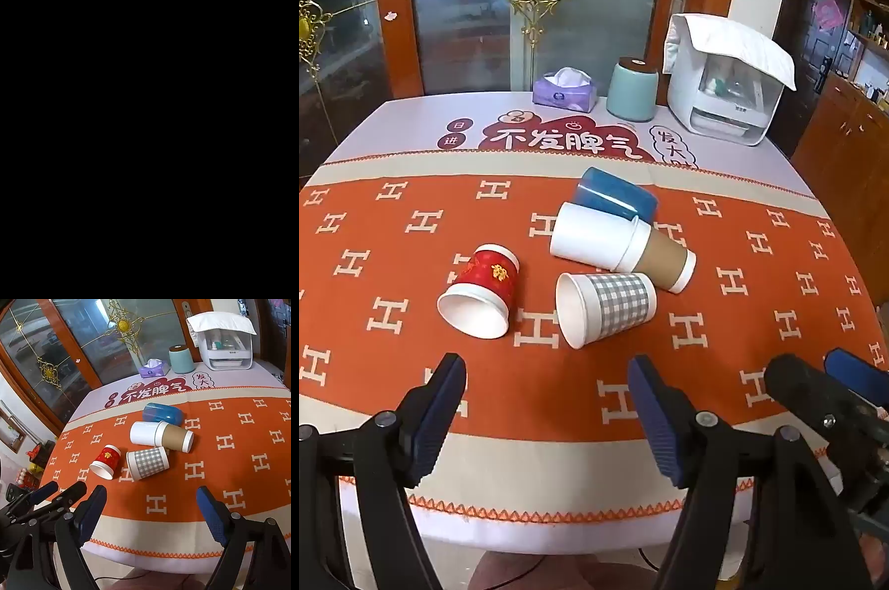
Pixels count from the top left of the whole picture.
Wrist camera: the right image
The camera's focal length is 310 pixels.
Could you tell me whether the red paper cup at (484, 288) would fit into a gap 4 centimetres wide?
no
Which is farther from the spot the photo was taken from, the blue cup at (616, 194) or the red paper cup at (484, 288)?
blue cup
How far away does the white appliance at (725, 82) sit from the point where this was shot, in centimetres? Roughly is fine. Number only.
52
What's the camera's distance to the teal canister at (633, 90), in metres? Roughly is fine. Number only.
0.58
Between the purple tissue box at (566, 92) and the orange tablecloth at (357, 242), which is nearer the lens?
orange tablecloth
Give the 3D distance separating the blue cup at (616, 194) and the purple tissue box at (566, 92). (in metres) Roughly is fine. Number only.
0.40
